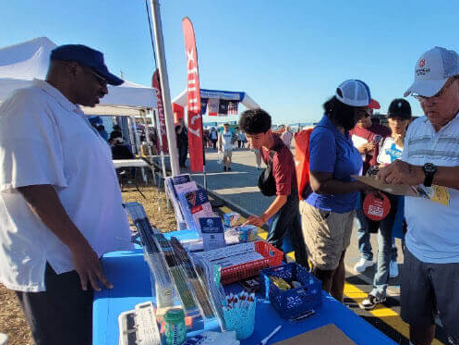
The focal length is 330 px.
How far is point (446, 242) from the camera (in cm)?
134.8
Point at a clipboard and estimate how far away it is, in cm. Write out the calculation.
Pixel: (388, 186)
Edge pixels: (351, 176), (419, 194)
Span in pixels = sqrt((419 - 351)**2 + (194 - 176)**2) = 70 px
Real span ~ 26.1 cm
Depth = focal length * real span / span in pixels = 330 * 26.1 / 70 = 123.0 cm
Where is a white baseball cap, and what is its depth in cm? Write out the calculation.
Pixel: (434, 70)
Edge pixels: (404, 95), (454, 51)
Span in pixels = sqrt((454 - 404)**2 + (95 - 51)**2) = 67 px
Real span ~ 25.6 cm
Depth = focal length * real span / span in pixels = 330 * 25.6 / 67 = 126.1 cm
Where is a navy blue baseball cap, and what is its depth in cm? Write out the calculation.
Pixel: (85, 60)
Edge pixels: (56, 47), (123, 80)
Span in pixels = sqrt((123 - 56)**2 + (80 - 47)**2) = 75 px
Real span ~ 27.6 cm
Depth = focal length * real span / span in pixels = 330 * 27.6 / 75 = 121.4 cm
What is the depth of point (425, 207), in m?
1.412
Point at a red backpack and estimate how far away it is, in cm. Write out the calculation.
Pixel: (303, 162)
Edge pixels: (302, 200), (303, 129)
Span in pixels = sqrt((303 - 302)**2 + (200 - 129)**2) = 71 px
Real span ~ 40.7 cm
Depth = focal length * real span / span in pixels = 330 * 40.7 / 71 = 189.2 cm
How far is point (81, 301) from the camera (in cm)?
129.3
